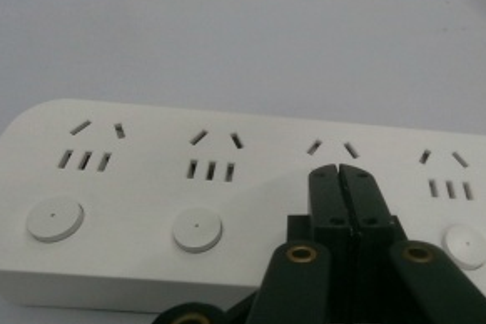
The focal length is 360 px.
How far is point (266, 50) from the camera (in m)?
0.214
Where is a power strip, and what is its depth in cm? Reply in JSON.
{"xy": [154, 192], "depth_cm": 11.6}
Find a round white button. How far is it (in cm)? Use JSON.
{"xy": [54, 219], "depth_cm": 10.5}
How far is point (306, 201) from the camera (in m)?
0.114
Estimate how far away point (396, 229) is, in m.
0.084
